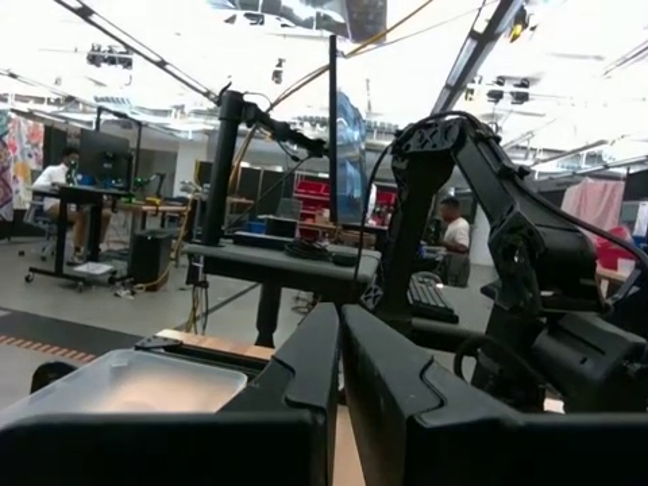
The point at (546, 305) from the point at (39, 328), distance (metres)? Format: JSON
Answer:
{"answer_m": 3.36}
The point at (101, 172) from the point at (222, 307), distance (metres)? Format: JSON
Answer:
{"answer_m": 1.79}
The point at (417, 385) from the point at (96, 116), distance (metres)? Format: JSON
Answer:
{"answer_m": 5.89}
